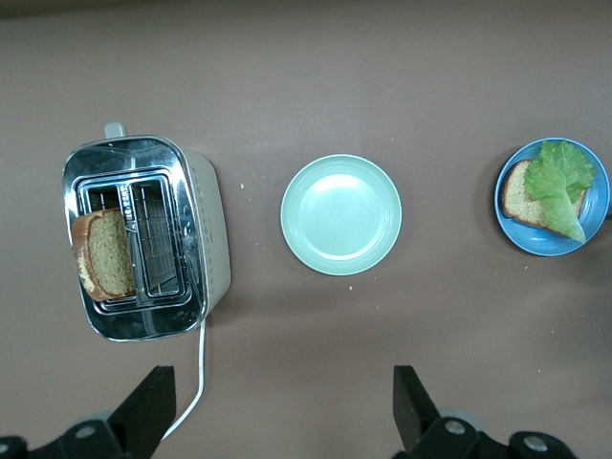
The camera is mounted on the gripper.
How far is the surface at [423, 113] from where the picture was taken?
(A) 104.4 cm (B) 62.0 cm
(B)
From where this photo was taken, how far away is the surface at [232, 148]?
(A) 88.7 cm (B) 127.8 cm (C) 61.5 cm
(C)
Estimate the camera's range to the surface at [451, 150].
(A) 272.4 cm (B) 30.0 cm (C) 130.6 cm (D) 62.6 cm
(D)
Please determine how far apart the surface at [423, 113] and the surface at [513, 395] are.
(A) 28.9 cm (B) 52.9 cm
(B)
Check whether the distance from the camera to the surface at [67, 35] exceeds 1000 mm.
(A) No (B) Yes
(A)
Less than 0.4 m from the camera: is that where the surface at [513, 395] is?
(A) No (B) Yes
(A)
